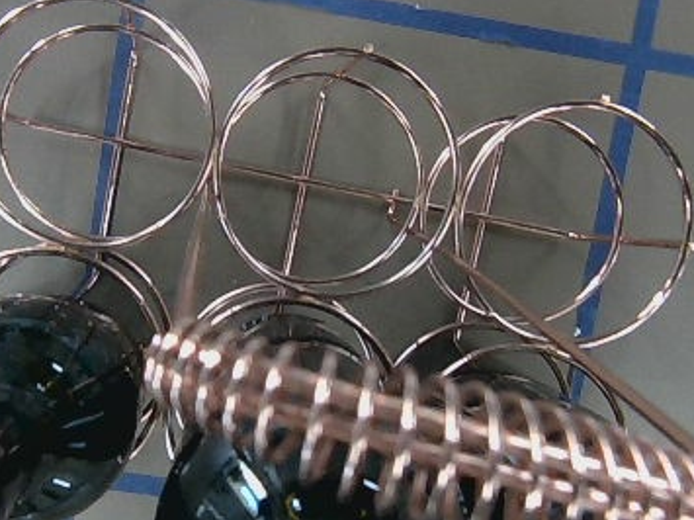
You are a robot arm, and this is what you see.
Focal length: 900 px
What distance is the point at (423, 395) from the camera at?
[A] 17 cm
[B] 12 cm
[B] 12 cm
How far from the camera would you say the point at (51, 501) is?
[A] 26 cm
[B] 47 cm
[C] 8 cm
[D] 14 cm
[A] 26 cm
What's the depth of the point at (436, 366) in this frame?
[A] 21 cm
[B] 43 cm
[B] 43 cm
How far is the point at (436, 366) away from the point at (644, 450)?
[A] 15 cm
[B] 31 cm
[B] 31 cm
